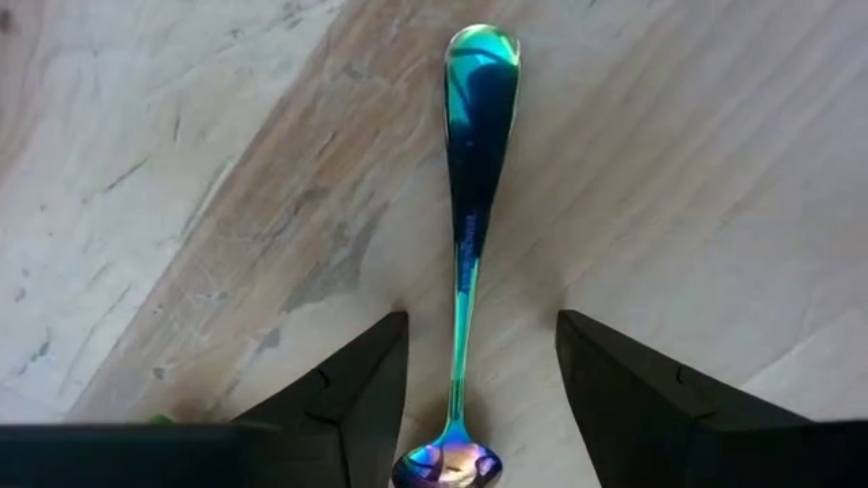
For the tool tip to get to the iridescent spoon @ column 463, row 232, move it 0.4 cm to the left, 2.6 cm up and 0.5 cm back.
